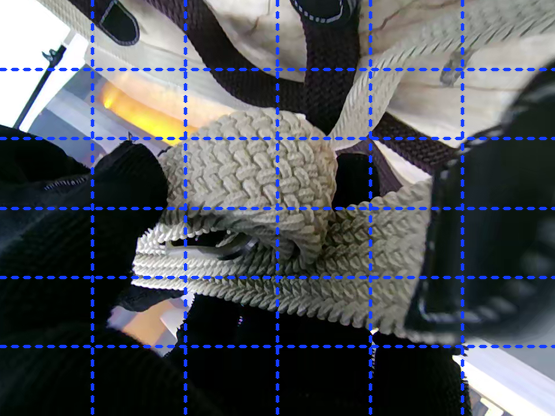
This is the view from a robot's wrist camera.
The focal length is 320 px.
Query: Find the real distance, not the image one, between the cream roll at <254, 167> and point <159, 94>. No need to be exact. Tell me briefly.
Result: Best guess: 23in.
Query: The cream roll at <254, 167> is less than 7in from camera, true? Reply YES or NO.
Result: YES
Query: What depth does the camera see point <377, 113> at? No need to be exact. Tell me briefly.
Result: 7in or so.
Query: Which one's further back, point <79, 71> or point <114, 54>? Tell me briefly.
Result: Point <79, 71>.
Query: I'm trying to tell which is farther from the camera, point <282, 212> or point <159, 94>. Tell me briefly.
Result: Point <159, 94> is the farther one.
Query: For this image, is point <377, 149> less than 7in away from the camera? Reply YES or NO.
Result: NO
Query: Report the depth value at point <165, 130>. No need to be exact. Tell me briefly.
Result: I'd estimate 28in.
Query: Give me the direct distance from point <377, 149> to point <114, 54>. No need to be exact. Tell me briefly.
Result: I'd say 12in.
